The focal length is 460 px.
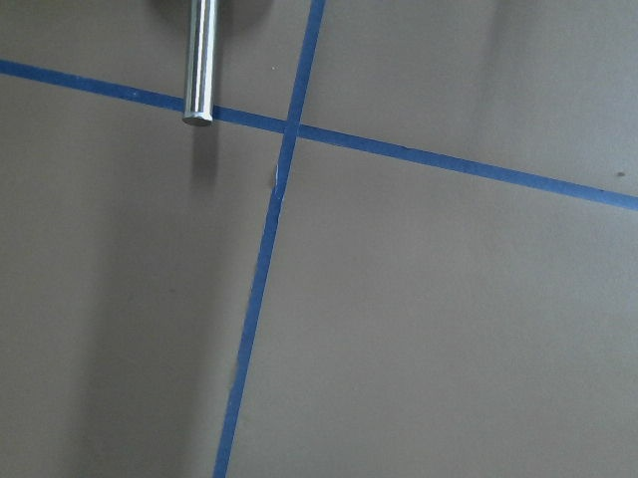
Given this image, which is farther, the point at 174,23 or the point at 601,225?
the point at 601,225

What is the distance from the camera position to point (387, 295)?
0.35 meters

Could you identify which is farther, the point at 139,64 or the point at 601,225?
the point at 601,225

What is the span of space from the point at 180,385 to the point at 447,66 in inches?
12.45

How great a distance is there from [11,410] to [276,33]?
346 millimetres

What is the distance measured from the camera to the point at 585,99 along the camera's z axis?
356 millimetres

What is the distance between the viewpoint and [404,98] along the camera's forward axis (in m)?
0.35

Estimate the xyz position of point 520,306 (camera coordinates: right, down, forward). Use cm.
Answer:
(15.7, 5.4, 36.0)

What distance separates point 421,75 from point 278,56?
10.8 cm

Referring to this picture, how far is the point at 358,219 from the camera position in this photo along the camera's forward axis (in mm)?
351

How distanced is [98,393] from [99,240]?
116mm

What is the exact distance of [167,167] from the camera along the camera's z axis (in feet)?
1.13

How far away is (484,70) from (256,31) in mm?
175

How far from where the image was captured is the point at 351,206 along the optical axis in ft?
1.15

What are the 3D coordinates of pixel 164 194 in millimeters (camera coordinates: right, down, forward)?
(-116, -32, 344)

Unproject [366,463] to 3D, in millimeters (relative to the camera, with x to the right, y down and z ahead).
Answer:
(36, 176, 359)

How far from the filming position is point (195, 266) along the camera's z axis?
0.35m

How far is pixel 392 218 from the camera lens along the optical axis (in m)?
0.35

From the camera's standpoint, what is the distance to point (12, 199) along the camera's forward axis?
0.34m

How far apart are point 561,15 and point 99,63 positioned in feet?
1.15
